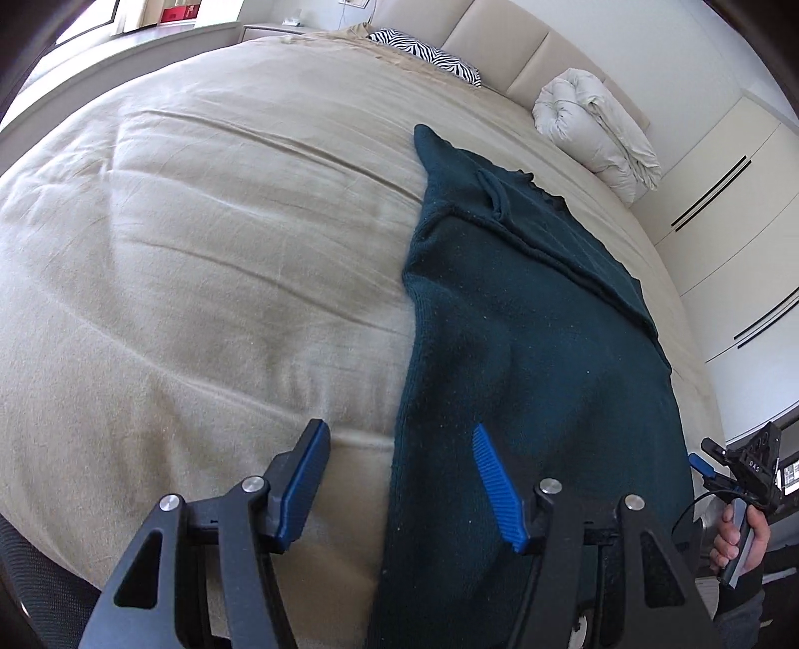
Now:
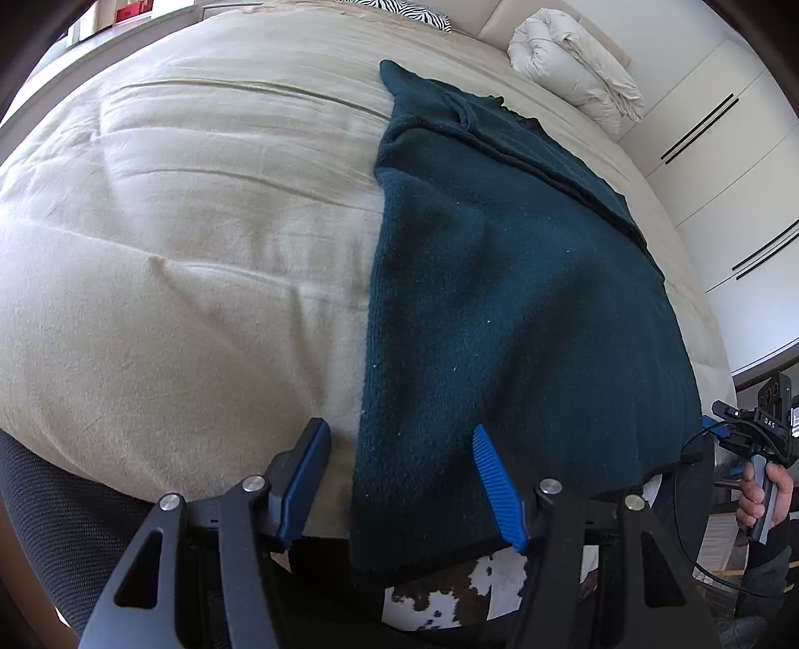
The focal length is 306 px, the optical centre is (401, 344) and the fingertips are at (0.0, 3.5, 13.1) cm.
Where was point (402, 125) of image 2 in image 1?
[436, 216]
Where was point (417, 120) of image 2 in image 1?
[450, 208]
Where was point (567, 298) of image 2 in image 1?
[581, 427]
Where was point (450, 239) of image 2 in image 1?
[477, 374]
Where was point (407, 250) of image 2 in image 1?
[434, 393]
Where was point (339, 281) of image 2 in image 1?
[359, 424]
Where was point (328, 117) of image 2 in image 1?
[357, 198]
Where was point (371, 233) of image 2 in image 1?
[397, 365]
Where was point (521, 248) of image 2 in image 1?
[544, 374]
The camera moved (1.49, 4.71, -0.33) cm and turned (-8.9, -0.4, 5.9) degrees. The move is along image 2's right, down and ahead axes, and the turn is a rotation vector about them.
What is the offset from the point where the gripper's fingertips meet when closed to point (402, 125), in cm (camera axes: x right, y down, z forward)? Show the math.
Same point in image 1: (436, 216)
Lens distortion: too large to triangulate
Estimated depth: about 20.3 cm
Right of the camera: about 0.1 cm
Down from the camera: about -17.9 cm
Offset = (right, down, depth) - fingertips = (0.1, -17.9, 20.3) - (0.0, 3.5, 13.1) = (0.1, -21.4, 7.2) cm
Would the fingertips close on that exact spot? no
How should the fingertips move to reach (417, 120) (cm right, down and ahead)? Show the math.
Same point in image 1: (450, 208)
Lens distortion: large, but it has little effect on this depth
With the camera's turn undone = (450, 208) rotated by (8.9, 0.4, -5.9) degrees = (439, 141)
Parallax in x = 439 - 417 = 22 px
Pixels from centre = 439 - 401 = 38 px
Depth = (focal length * move right - pixels from centre * move ahead) / parallax = (306 * 1.49 - 38 * (-0.33)) / 22 = (455.94 - (-12.54)) / 22 = 468.48 / 22 = 21.3 cm
Right of the camera: about 1.4 cm
Down from the camera: about -19.4 cm
Offset = (right, down, depth) - fingertips = (1.4, -19.4, 21.3) - (0.0, 3.5, 13.1) = (1.4, -22.9, 8.2) cm
Would the fingertips close on that exact spot? no
